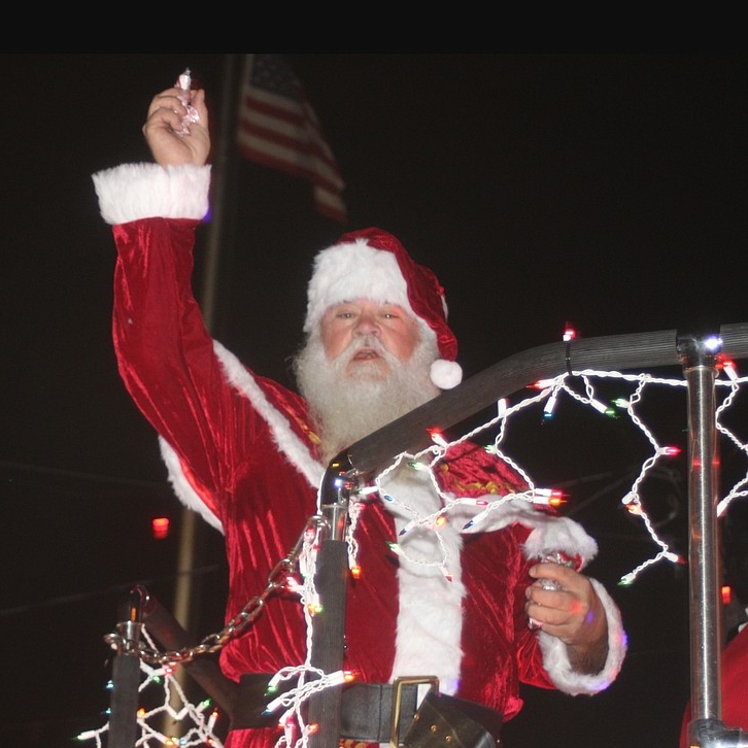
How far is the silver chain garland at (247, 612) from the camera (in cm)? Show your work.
Edges: (109, 646), (322, 523)
Physical size ≈ 35.2 cm
Apparent size = √((322 − 109)² + (646 − 523)²) = 246 px
Focal length ≈ 4220 px
Distance from the camera = focal length × physical size / apparent size = 4220 × 35.2 / 246 = 603.8 cm
